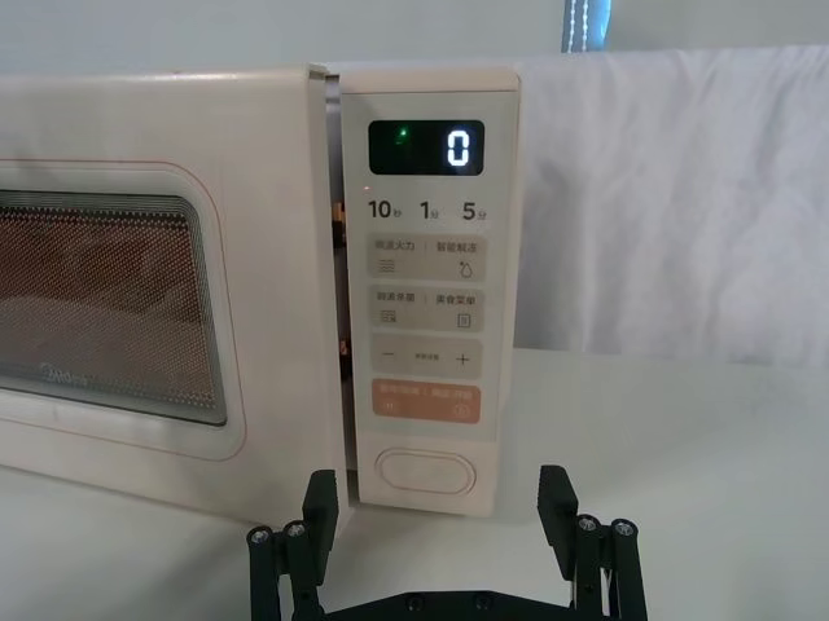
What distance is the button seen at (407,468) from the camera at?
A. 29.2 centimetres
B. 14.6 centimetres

A

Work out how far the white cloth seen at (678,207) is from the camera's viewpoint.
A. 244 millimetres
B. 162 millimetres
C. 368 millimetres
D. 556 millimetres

D

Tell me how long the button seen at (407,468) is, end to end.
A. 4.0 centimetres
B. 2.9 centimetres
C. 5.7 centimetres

C

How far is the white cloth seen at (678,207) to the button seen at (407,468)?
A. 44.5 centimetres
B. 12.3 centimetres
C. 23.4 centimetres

A

